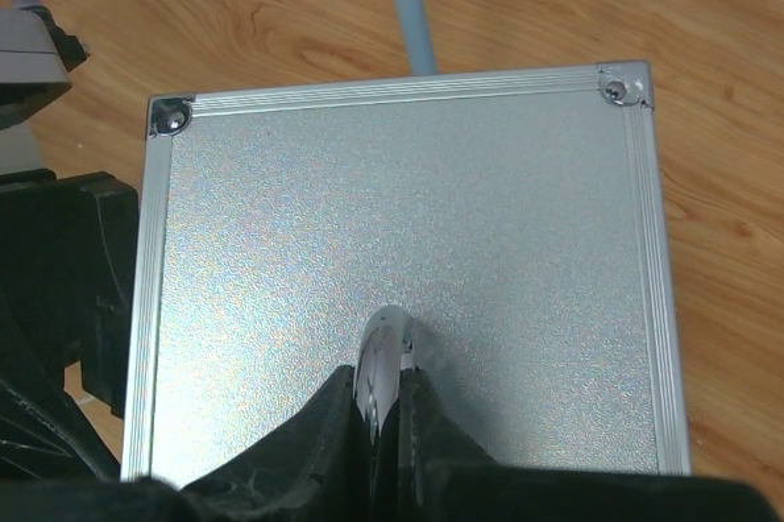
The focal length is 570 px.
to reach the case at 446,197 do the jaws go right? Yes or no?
Yes.
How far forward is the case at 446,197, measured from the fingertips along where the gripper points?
Looks like 48 mm.
